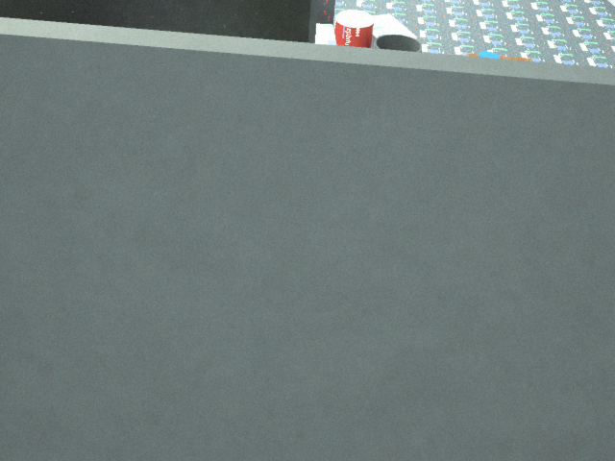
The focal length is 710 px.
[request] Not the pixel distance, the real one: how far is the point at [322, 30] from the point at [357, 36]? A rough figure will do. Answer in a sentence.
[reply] The actual distance between the point at [322, 30] and the point at [357, 36] is close to 13 centimeters.
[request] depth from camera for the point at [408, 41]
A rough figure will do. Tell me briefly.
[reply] The point at [408, 41] is at a depth of 122 centimeters.
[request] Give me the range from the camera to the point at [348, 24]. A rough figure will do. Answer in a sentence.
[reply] The point at [348, 24] has a depth from the camera of 119 centimeters.
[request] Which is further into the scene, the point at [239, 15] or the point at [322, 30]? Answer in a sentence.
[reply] Of the pair the point at [239, 15] and the point at [322, 30], the one farther out is the point at [322, 30].
